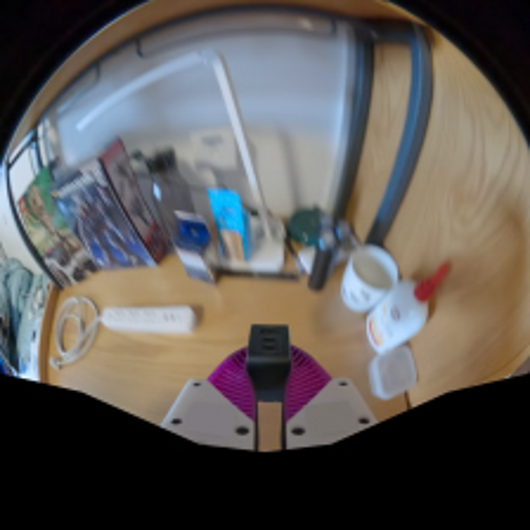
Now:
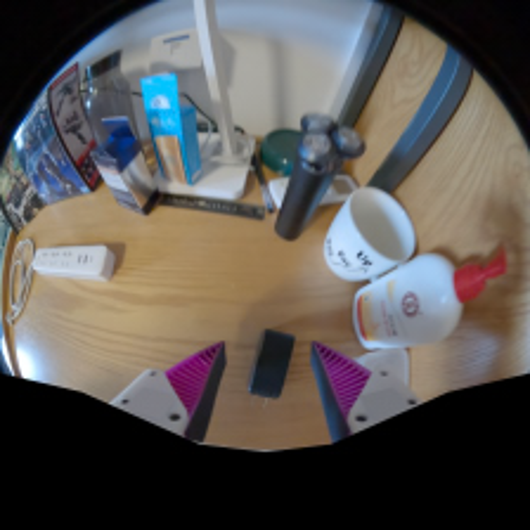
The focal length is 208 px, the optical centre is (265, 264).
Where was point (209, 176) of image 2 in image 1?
[257, 255]
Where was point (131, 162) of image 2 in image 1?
[206, 248]
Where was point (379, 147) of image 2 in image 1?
[370, 211]
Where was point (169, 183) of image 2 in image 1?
[230, 261]
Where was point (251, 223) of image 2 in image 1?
[291, 284]
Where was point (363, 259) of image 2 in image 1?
[365, 295]
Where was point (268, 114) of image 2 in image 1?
[287, 196]
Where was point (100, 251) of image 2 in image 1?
[186, 312]
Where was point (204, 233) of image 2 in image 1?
[261, 294]
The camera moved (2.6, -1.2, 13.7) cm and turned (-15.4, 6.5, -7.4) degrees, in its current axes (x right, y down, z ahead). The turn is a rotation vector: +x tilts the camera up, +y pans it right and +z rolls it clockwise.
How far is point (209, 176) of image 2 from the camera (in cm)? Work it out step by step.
Same point in image 1: (257, 255)
Lens distortion: too large to triangulate
Estimated depth ≈ 26.6 cm
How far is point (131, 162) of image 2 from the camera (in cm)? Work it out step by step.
Same point in image 1: (206, 248)
Lens distortion: too large to triangulate
Estimated depth ≈ 18.0 cm
